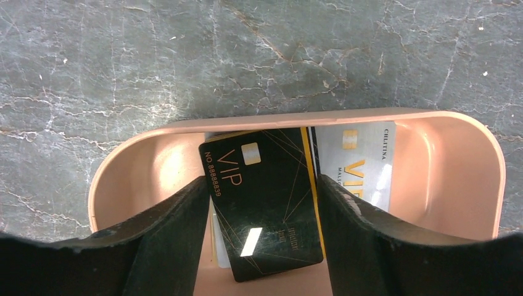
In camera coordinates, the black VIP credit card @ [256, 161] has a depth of 13.9 cm.
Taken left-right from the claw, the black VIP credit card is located 0.3 cm to the left.
